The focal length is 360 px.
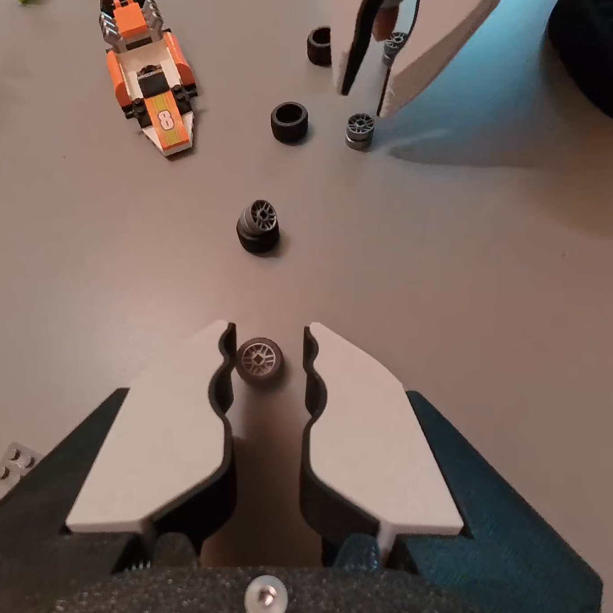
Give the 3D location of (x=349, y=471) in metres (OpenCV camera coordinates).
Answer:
(0.009, 0.033, 0.069)

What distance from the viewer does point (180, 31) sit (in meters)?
0.267

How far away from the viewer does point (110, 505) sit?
0.057 m

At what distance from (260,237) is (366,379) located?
10.0 centimetres

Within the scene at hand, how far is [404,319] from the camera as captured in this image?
16.7cm

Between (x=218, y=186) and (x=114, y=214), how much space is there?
2.35 inches

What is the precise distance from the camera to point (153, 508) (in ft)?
0.189

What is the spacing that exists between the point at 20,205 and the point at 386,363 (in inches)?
8.70

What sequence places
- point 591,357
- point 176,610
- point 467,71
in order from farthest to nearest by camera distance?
point 467,71 → point 591,357 → point 176,610

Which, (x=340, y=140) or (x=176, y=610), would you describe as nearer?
(x=176, y=610)

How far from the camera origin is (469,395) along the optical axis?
15.1 cm

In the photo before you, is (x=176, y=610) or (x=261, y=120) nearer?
(x=176, y=610)

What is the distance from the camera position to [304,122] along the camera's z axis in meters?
0.211

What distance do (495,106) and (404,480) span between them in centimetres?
22.7

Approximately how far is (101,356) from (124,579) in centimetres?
13.7

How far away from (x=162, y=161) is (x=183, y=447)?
19.2cm

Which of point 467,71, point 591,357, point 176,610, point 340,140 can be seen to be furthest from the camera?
point 467,71

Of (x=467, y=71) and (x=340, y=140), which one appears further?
(x=467, y=71)

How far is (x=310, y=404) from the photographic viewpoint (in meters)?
0.105

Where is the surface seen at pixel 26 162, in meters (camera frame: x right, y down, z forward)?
(-0.171, -0.086, 0.217)

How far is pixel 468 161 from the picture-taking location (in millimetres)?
208

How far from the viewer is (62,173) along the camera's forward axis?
212 mm

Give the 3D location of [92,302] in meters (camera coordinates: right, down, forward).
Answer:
(-0.108, -0.001, 0.173)
